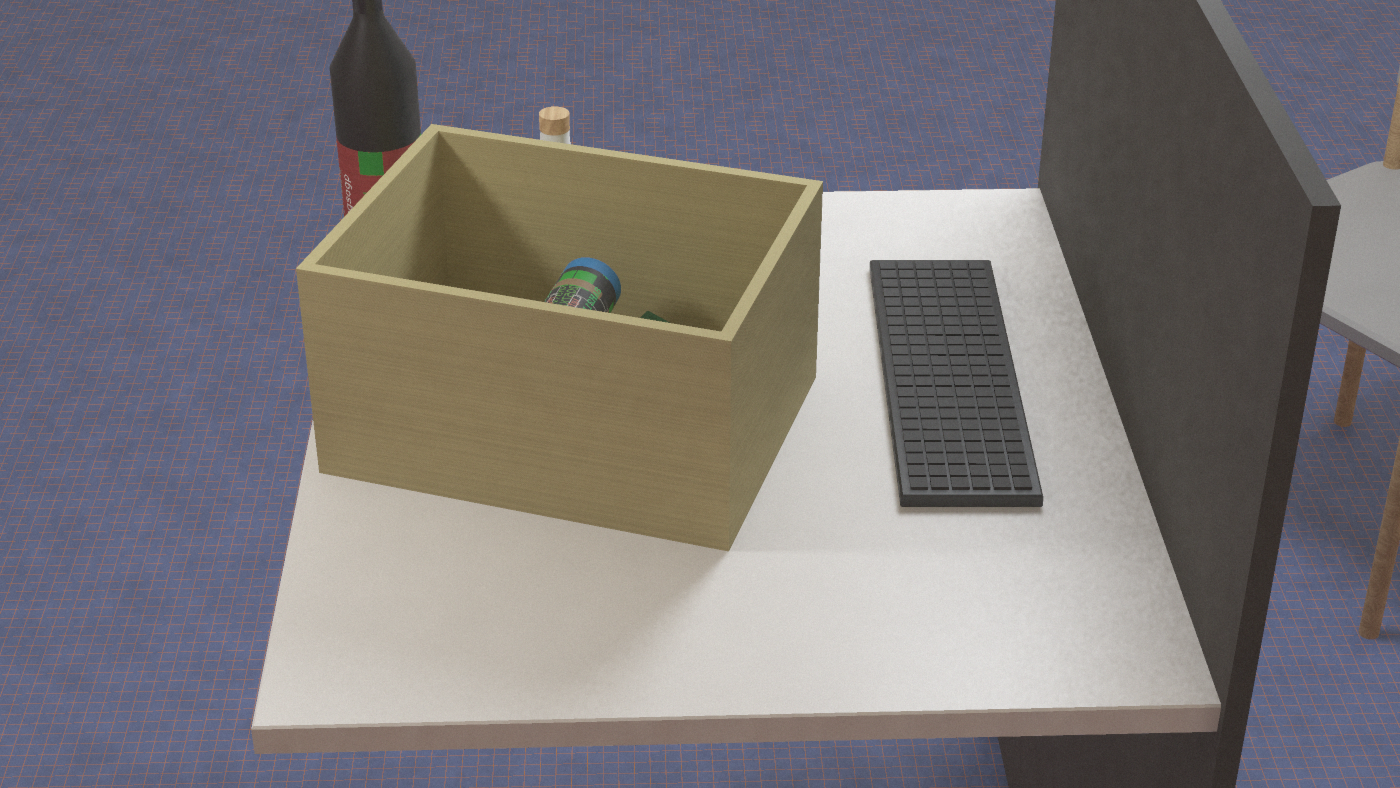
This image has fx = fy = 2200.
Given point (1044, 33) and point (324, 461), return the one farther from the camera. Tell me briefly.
Looks like point (1044, 33).

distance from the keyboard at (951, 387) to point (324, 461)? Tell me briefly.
Around 0.61 meters, point to point.

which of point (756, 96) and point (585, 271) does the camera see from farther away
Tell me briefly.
Farther: point (756, 96)

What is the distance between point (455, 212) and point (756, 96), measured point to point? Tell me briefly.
2.38 meters

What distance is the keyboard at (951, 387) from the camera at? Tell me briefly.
2.15 meters.

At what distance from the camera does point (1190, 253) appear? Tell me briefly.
1.86 meters.

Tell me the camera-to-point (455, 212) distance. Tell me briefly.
The camera is 2.21 meters from point (455, 212).

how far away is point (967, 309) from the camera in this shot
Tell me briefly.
Depth: 2.28 meters.

